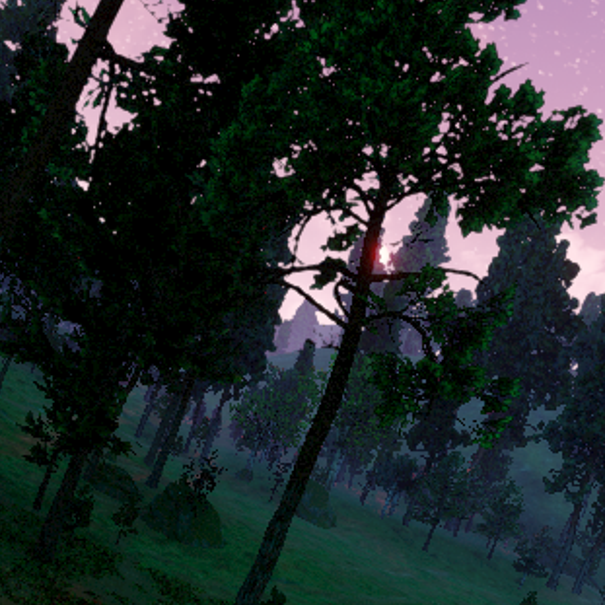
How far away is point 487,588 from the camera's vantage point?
78574 millimetres

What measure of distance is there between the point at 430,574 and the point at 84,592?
5864 centimetres

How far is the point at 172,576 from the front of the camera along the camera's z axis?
115 feet

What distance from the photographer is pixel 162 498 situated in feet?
162

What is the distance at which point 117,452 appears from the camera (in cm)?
2626

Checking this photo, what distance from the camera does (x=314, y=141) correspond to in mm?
18805

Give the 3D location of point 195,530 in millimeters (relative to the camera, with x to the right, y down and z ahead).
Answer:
(-8661, 18472, 47386)

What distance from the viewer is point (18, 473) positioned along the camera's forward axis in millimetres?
44101

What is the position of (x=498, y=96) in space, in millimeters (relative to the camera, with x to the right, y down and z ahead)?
(4579, -4810, 17644)

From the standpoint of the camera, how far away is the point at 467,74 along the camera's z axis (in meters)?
17.5

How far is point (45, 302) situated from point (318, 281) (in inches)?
548

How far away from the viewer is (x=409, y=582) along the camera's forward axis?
218ft

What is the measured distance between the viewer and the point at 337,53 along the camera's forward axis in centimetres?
1548

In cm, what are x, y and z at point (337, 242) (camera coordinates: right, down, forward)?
(98, -184, 2240)

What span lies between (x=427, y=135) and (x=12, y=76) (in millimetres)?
26717

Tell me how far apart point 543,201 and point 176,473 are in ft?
207
